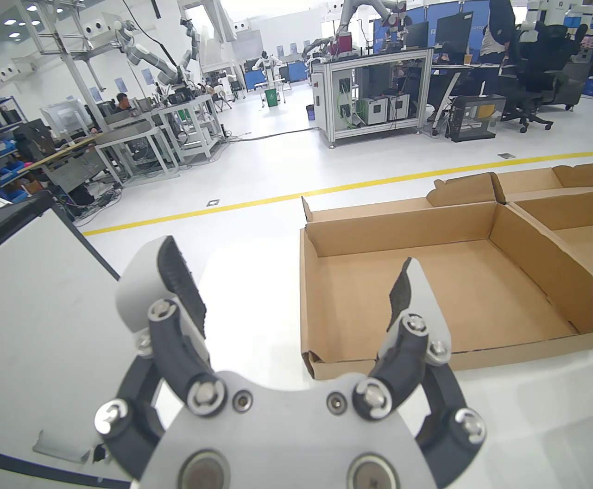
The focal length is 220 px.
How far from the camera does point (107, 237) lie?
7.291 ft

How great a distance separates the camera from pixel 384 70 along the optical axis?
276.4 centimetres

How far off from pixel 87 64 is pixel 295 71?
445.1 centimetres

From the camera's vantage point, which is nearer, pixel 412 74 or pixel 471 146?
pixel 471 146

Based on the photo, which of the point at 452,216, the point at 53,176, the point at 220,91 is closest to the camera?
the point at 452,216

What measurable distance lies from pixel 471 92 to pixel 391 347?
3.758 metres

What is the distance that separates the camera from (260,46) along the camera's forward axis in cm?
515.4

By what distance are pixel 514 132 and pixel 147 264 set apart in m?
3.876

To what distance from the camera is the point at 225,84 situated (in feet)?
18.824

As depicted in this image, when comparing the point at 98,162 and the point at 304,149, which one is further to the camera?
the point at 98,162

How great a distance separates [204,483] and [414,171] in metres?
2.558

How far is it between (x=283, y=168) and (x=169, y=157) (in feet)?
7.159

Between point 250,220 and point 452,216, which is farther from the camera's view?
point 250,220

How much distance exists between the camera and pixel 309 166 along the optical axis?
8.570ft

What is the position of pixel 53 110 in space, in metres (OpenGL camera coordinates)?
(-3.328, 1.934, -2.794)

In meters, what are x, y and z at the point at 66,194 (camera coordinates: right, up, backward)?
(-3.008, 0.720, -2.806)

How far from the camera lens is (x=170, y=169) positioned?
3.529 m

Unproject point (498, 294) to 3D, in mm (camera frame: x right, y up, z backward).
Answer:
(279, -62, -280)

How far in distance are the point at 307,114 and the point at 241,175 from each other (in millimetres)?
2231

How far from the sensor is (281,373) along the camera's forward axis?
27.0 cm

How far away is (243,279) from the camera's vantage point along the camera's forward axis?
397 mm

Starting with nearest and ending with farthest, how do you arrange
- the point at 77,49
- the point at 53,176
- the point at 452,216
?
the point at 452,216
the point at 53,176
the point at 77,49

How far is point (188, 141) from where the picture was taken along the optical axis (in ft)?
11.886
